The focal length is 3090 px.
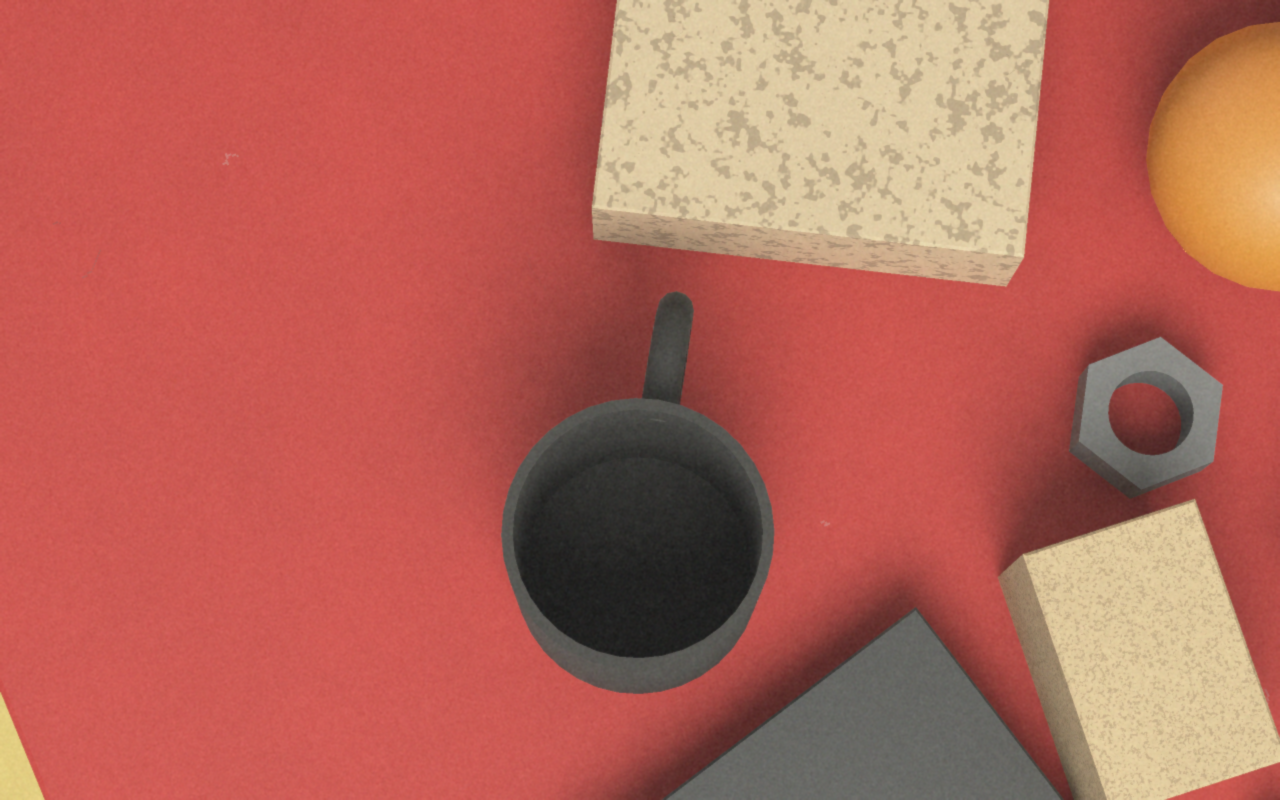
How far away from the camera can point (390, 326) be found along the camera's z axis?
0.900m

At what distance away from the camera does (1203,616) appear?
2.715 feet

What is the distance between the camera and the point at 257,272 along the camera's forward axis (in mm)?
903

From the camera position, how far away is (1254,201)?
84.2cm

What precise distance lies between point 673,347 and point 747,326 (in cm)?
8.5

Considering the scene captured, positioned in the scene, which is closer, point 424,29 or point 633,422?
point 633,422

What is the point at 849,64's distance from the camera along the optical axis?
2.853 ft

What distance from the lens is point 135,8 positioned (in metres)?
0.916

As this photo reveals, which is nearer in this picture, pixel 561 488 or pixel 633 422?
pixel 633 422

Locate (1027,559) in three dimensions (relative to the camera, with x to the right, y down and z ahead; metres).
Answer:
(0.104, 0.043, 0.830)

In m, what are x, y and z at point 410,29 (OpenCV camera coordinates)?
(-0.068, -0.110, 0.915)

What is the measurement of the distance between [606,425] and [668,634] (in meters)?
0.085

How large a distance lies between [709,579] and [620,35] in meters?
0.157

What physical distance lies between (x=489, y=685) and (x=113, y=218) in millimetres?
176

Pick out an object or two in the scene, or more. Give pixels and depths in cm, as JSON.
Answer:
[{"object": "mug", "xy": [639, 532], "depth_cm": 88.7}]

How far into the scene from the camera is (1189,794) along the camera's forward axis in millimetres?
879

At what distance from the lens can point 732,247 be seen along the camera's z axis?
893mm
